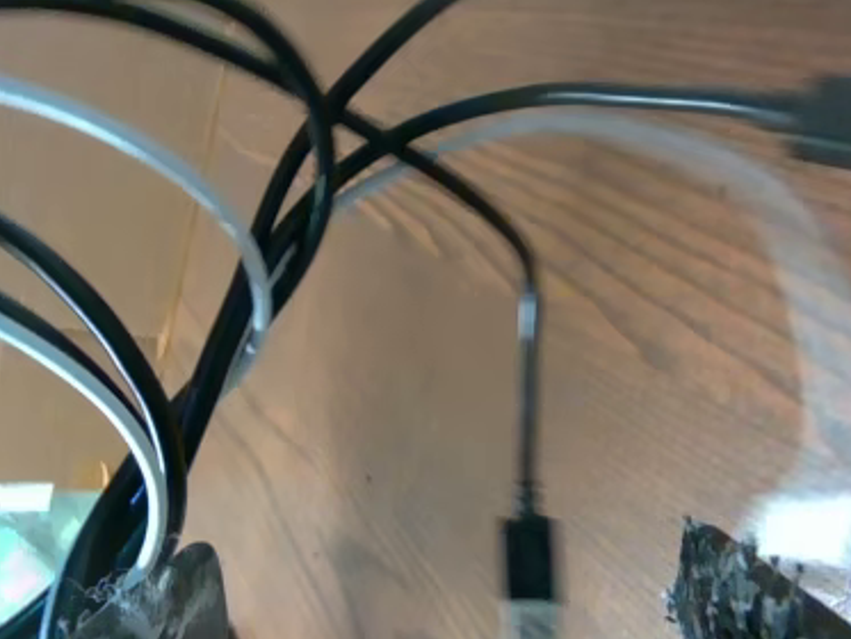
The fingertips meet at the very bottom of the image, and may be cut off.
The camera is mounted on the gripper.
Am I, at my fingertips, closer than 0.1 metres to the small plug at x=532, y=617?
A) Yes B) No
B
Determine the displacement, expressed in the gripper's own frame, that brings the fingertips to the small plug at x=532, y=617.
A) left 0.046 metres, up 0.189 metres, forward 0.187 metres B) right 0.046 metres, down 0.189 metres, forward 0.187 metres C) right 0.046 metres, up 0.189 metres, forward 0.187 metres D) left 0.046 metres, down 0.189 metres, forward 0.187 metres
B
